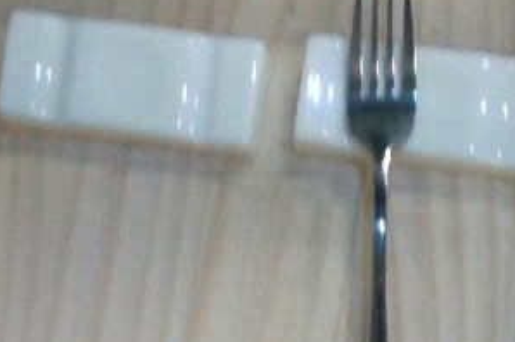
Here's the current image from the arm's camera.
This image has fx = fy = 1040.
Operator: Which appears later when sweeping across the photo from right to left, the small white rest block at (120, 80) or the fork at (381, 111)?
A: the fork
B: the small white rest block
Robot: B
Operator: If this photo were flipped top to bottom, which half would the fork at (381, 111) appear in, right or left?
A: right
B: left
Robot: A
Operator: If each half of the frame held a separate inventory, which half's inventory, right or left, would be missing the small white rest block at (120, 80)?
A: right
B: left
Robot: A
